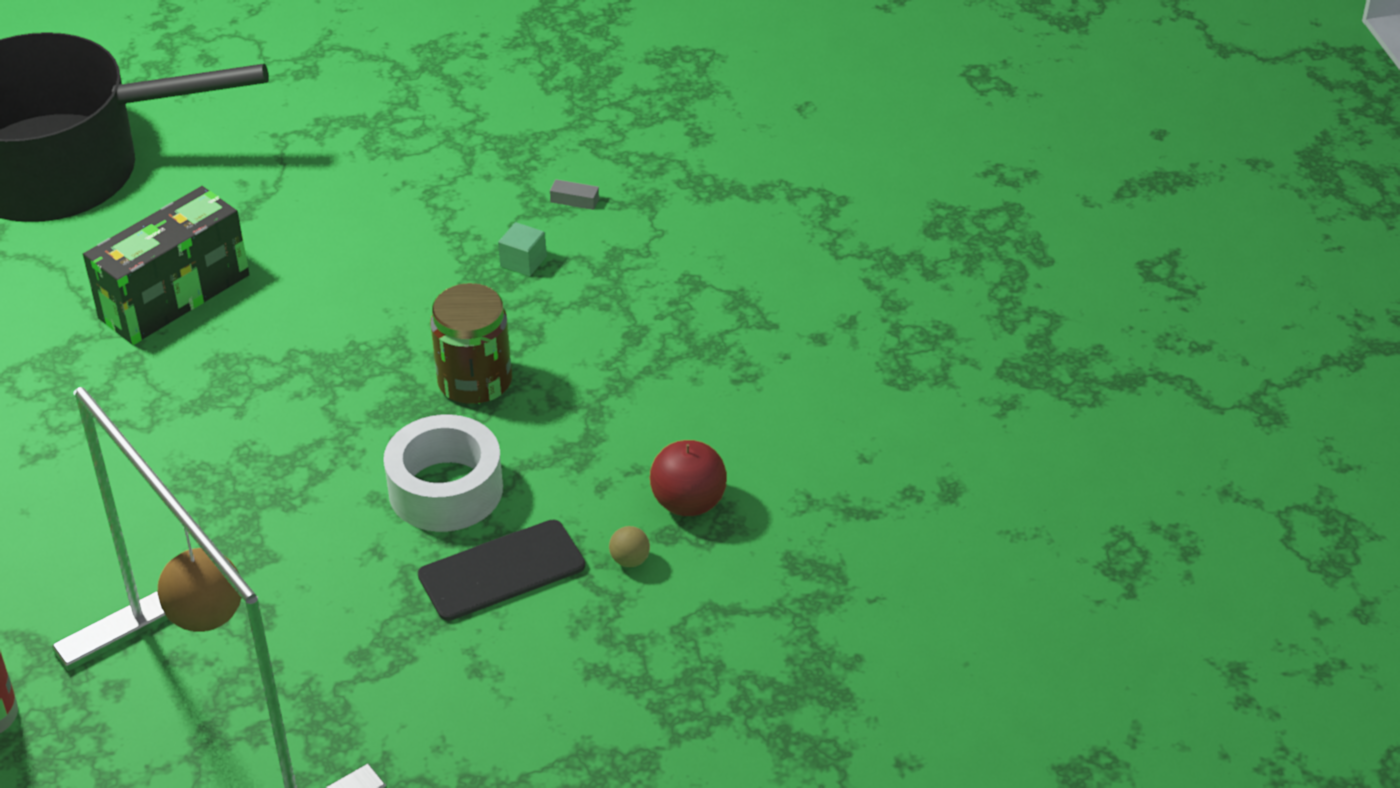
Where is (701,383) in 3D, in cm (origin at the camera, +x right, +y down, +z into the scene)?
(0.2, -1.1, 245.9)

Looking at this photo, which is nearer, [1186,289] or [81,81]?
[1186,289]

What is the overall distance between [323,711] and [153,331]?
1.824 feet

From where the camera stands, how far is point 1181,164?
271.0cm

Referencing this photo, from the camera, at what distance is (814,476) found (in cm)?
236.2

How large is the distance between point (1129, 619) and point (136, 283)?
1052mm

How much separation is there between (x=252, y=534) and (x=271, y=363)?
241 mm

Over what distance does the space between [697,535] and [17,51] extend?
101.8cm

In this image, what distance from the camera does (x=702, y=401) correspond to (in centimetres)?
244.0

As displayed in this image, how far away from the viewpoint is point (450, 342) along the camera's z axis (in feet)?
7.810

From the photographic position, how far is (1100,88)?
2.814 m

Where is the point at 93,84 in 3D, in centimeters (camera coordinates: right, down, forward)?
(-69.1, -35.3, 274.7)

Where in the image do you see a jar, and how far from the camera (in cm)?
[471,343], 237.8 cm

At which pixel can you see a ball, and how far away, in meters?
(629, 546), 2.251 meters

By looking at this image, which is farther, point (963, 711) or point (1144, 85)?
point (1144, 85)

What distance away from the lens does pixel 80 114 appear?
9.145 ft

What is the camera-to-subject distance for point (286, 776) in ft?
6.588

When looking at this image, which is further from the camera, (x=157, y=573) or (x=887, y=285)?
(x=887, y=285)

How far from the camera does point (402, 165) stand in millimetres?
2722
